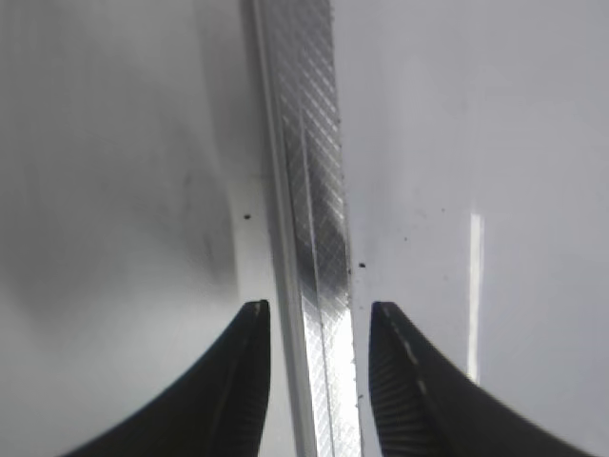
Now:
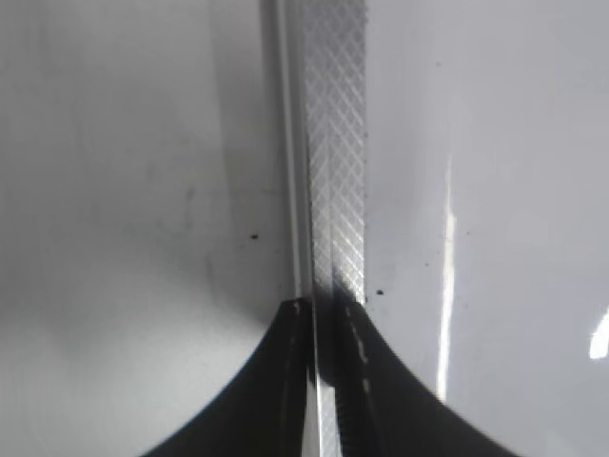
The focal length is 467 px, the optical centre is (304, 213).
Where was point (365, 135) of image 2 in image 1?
[339, 121]
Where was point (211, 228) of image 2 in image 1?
[207, 208]
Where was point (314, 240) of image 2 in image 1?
[298, 217]
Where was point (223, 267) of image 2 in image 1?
[218, 243]
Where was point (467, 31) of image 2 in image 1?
[429, 28]
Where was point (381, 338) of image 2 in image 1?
on the gripper
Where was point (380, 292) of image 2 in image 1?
[362, 265]
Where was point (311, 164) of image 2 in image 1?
[292, 148]
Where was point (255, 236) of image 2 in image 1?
[248, 216]
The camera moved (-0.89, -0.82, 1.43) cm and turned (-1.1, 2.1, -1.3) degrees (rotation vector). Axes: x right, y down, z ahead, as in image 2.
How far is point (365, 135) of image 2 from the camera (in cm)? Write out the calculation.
Match in image 1: (339, 121)
Lens distortion: small
Without the rotation = (339, 121) rotated by (1.1, -2.1, 1.3) degrees = (324, 112)
Parallax in x = 324 - 365 = -41 px
Pixels from centre = 324 - 304 = 20 px
Depth = (focal length * move right - pixels from centre * move ahead) / parallax = (467 * (-0.89) - 20 * 1.43) / (-41) = (-415.63 - 28.6) / (-41) = -444.23 / (-41) = 10.8 cm
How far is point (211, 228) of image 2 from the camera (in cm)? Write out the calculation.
Match in image 1: (207, 208)
Lens distortion: small
Without the rotation = (207, 208) rotated by (1.1, -2.1, 1.3) degrees = (189, 197)
Parallax in y = 197 - 228 = -31 px
Pixels from centre = 197 - 213 = -16 px
Depth = (focal length * move down - pixels from centre * move ahead) / parallax = (467 * (-0.82) - (-16) * 1.43) / (-31) = (-382.94 - (-22.88)) / (-31) = -360.06 / (-31) = 11.6 cm
